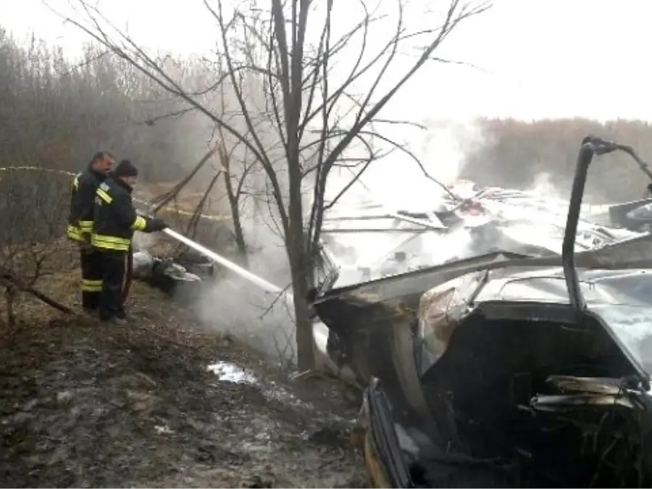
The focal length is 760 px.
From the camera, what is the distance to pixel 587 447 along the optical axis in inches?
123

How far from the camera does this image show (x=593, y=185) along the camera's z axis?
17.4m

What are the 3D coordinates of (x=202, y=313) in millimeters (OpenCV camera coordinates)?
(-1377, 767, 8469)

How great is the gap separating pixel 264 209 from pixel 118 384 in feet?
19.5

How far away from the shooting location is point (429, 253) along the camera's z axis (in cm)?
596

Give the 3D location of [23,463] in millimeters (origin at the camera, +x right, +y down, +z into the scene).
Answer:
(-1567, 1134, 3941)

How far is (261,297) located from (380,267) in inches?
125

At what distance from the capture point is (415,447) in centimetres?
392

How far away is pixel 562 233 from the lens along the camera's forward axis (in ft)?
20.2

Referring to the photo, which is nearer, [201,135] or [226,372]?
[226,372]

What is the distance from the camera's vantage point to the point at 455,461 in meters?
3.56

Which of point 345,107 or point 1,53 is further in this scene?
point 1,53

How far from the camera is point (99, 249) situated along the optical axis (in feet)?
21.4

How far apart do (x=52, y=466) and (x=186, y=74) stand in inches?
331

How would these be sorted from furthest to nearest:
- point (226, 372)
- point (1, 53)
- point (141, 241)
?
1. point (1, 53)
2. point (141, 241)
3. point (226, 372)

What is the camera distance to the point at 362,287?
4.52m

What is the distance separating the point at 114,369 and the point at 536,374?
9.29 ft

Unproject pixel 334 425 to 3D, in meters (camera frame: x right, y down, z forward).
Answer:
(0.06, 1.20, 5.01)

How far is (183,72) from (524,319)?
27.4ft

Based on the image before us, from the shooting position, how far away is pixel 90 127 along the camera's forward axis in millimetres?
18079

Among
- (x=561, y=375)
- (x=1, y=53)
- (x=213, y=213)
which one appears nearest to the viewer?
(x=561, y=375)

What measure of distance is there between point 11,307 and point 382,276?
2804mm

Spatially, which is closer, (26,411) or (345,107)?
(26,411)
